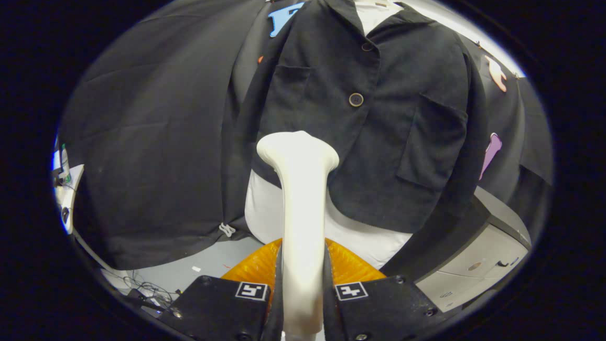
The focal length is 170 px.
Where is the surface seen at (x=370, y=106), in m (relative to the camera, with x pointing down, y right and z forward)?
(-0.110, 0.099, 0.219)

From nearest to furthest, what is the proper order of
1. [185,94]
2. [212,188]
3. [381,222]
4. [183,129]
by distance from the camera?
[381,222] → [185,94] → [183,129] → [212,188]

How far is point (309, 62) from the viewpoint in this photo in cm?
23.8

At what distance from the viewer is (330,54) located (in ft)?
0.72

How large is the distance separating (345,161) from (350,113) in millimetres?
84

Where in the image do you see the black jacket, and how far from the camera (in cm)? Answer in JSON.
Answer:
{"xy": [364, 117], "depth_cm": 22.5}

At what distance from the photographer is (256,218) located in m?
0.35

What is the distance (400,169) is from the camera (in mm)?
218

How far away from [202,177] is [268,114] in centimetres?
82.4

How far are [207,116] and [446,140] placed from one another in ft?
3.01

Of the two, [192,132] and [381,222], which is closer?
[381,222]

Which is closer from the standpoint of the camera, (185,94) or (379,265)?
(379,265)

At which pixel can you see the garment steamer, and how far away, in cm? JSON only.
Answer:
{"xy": [300, 212], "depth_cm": 12.3}

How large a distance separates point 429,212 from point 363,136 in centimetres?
17.9

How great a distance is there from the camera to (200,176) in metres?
0.88

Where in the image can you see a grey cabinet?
[476, 264]

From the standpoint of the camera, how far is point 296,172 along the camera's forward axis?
142mm

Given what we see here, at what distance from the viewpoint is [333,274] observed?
8.4 centimetres

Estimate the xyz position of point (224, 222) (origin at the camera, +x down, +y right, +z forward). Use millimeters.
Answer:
(495, -665, 1247)

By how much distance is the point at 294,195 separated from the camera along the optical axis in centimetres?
13.2

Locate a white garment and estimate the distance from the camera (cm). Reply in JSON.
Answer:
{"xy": [375, 241], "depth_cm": 24.9}
